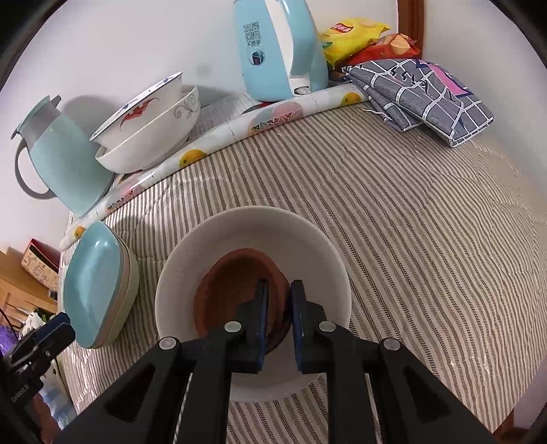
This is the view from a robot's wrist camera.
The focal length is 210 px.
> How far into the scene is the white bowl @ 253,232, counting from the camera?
14.7 centimetres
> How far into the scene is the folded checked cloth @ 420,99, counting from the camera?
18.6 centimetres
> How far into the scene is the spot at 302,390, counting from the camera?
12.9 centimetres
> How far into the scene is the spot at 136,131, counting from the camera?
20.4 centimetres
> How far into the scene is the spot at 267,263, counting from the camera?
12.7 centimetres
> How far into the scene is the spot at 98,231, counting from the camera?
20.0 centimetres
